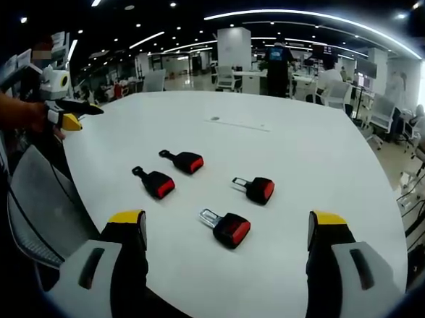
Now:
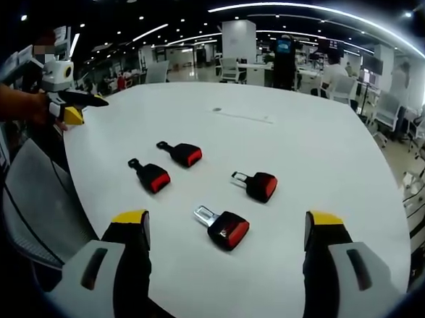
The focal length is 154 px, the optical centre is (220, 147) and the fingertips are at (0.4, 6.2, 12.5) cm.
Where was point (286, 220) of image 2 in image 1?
[284, 220]
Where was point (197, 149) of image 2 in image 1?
[198, 157]
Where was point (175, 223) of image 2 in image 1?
[181, 226]
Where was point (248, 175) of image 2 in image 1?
[247, 181]
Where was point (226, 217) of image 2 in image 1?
[229, 218]
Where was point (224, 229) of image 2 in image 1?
[228, 229]
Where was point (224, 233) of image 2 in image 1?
[228, 232]
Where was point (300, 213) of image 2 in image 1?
[298, 214]
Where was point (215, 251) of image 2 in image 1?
[219, 249]
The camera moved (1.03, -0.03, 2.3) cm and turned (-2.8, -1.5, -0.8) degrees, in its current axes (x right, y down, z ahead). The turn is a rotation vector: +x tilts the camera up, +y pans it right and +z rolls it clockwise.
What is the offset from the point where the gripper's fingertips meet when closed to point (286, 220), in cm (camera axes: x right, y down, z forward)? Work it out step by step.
In image 1: (284, 220)
Lens distortion: too large to triangulate
Estimated depth ≈ 22.4 cm
Right of the camera ≈ 11.3 cm
Down from the camera ≈ 12.6 cm
Offset = (right, down, depth) - fingertips = (11.3, 12.6, 22.4) - (0.4, 6.2, 12.5) = (10.9, 6.4, 9.9) cm
If I closed now, would that point be between the fingertips? no
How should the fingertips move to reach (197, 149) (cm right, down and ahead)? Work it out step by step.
In image 1: (198, 157)
Lens distortion: small
Corrected for the turn = (198, 157) rotated by (2.8, 1.5, 0.8) degrees = (202, 149)
Parallax in x = 202 - 197 = 5 px, too small to triangulate
Estimated depth ≈ 36.5 cm
Right of the camera ≈ -5.6 cm
Down from the camera ≈ 0.7 cm
Offset = (right, down, depth) - fingertips = (-5.6, 0.7, 36.5) - (0.4, 6.2, 12.5) = (-6.0, -5.5, 24.0) cm
If I closed now, would that point be between the fingertips? no
